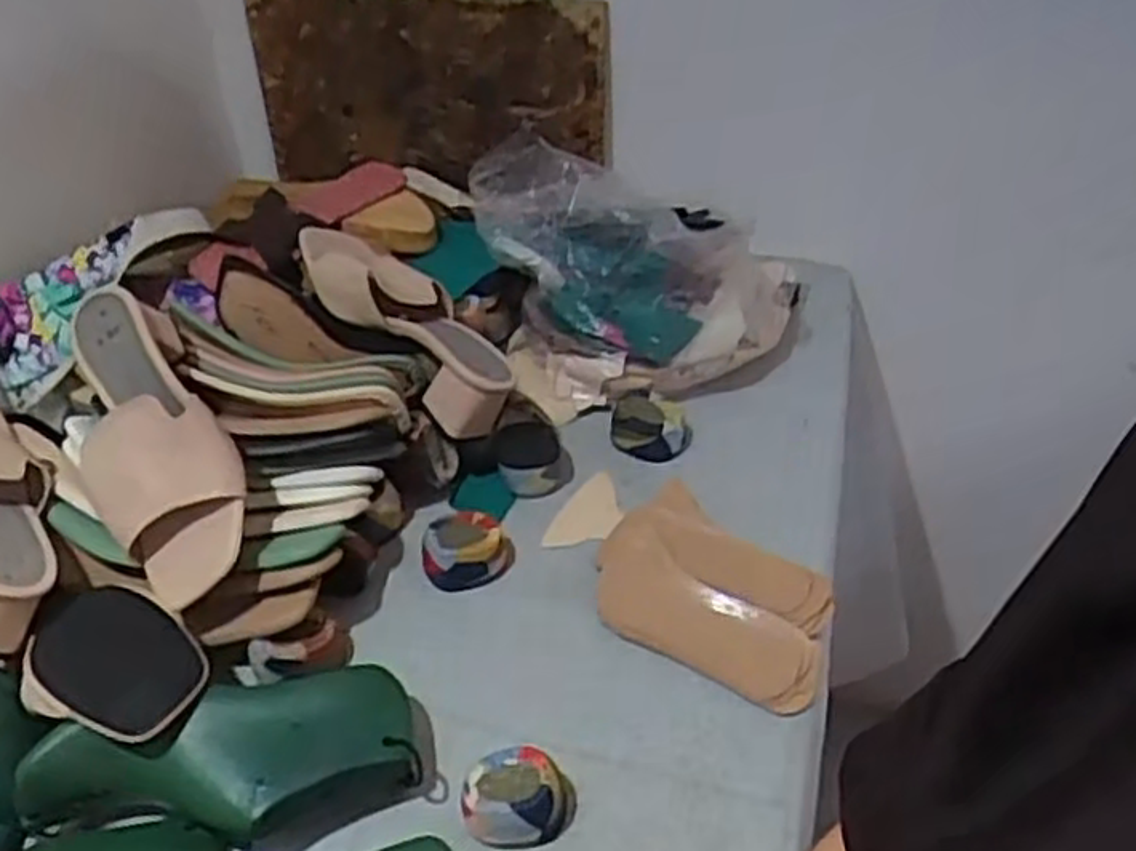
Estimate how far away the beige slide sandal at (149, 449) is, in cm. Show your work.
Edges: (72, 321), (237, 561)
True size ≈ 20.1 cm
Size in the image = √((237 - 72)² + (561 - 321)²) = 291 px
Focal length ≈ 1050 px
Depth = focal length · true size / size in the image = 1050 · 20.1 / 291 = 72.5 cm
